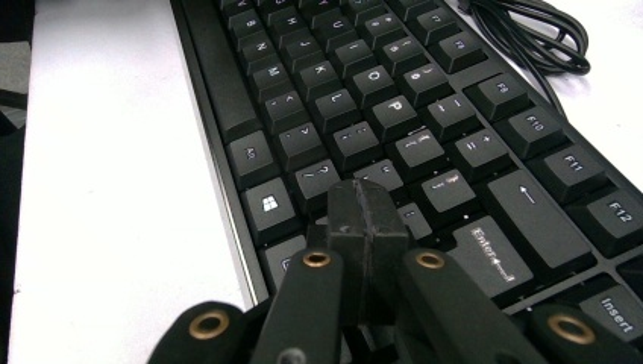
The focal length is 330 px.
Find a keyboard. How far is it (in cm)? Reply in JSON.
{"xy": [355, 88], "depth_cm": 13.8}
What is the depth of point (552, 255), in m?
0.10
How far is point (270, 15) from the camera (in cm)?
16.8
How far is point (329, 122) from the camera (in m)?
0.13
